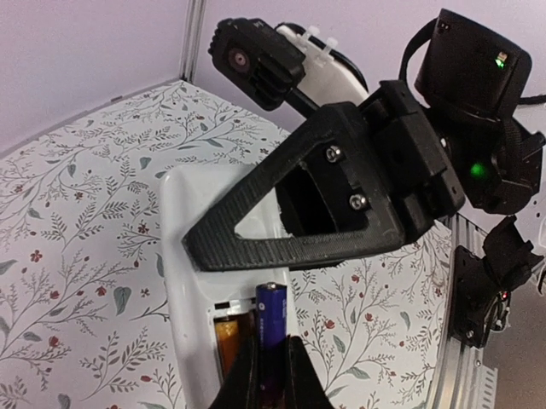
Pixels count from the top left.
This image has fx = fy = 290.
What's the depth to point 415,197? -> 10.9cm
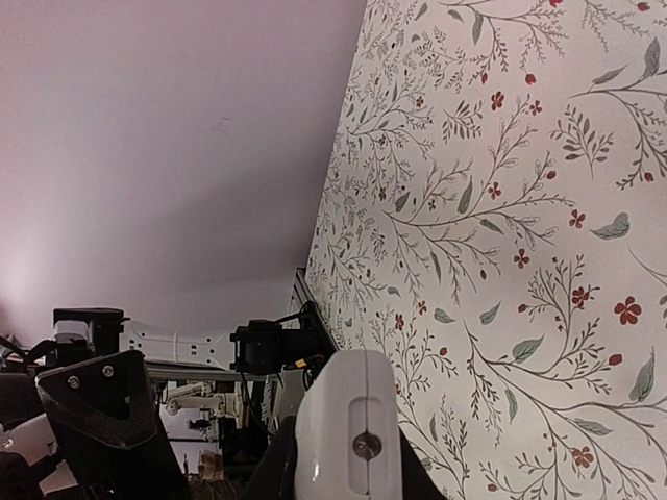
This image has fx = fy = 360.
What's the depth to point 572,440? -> 17.0cm
